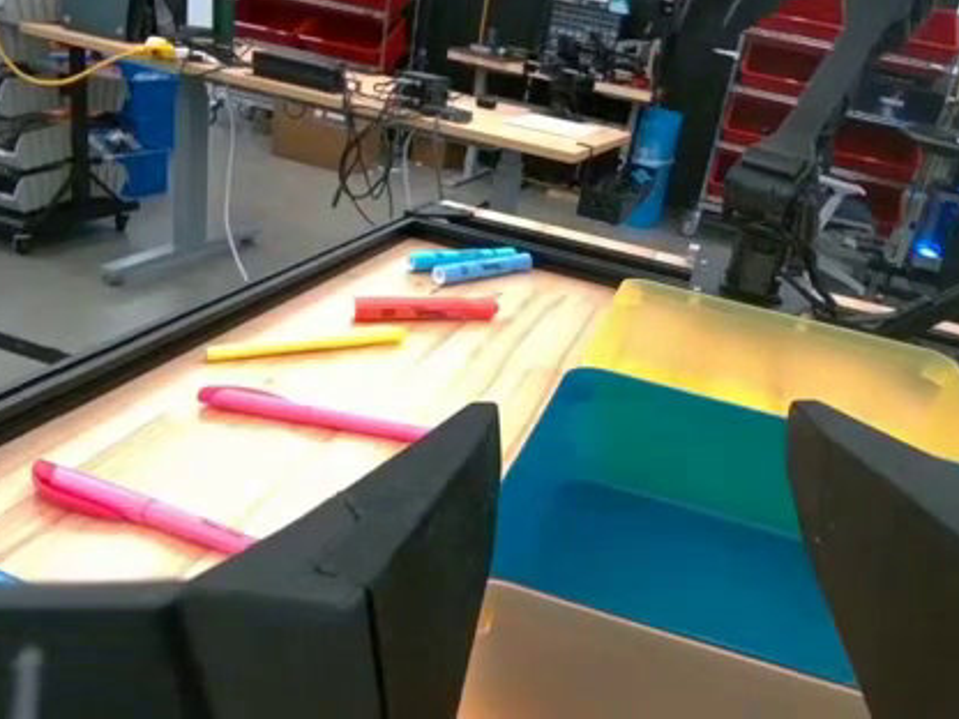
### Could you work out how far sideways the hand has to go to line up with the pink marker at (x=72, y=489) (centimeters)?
24.2 centimeters left, roughly.

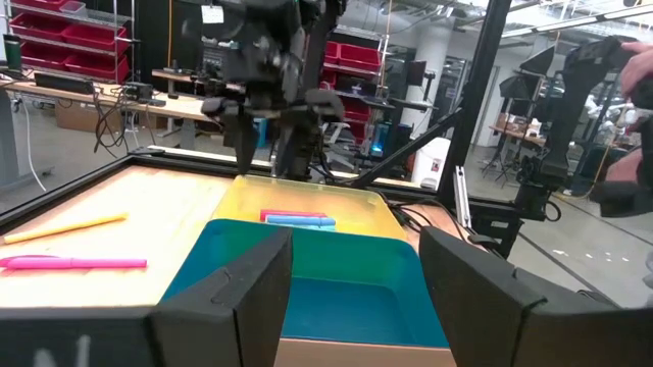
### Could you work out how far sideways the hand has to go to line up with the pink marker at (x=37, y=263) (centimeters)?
33.3 centimeters left, roughly.

